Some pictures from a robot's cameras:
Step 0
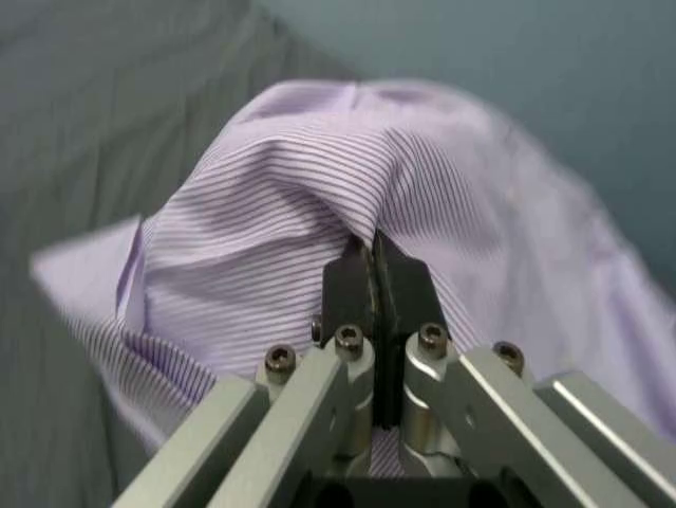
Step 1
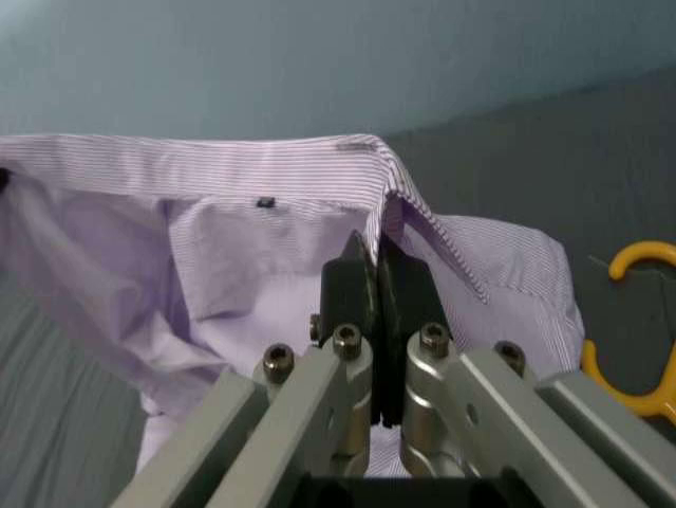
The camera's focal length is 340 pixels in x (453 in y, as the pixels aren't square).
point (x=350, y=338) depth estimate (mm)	94
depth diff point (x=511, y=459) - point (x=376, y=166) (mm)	-79
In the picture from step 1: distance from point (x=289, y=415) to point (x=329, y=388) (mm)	12
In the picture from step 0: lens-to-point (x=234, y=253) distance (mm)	153
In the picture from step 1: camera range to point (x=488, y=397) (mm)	71
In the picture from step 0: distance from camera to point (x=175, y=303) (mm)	158
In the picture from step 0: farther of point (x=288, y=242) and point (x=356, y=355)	point (x=288, y=242)
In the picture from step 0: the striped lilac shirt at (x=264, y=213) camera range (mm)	154
